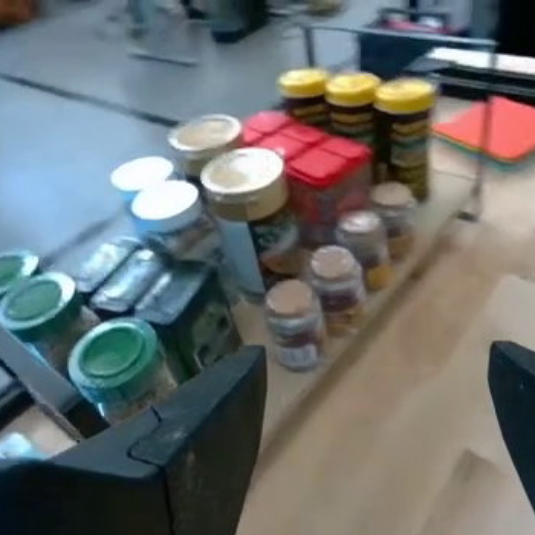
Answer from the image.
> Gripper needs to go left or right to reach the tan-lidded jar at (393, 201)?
Going by the photo, right.
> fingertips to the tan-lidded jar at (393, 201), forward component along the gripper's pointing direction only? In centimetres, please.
Approximately 29.1 centimeters.
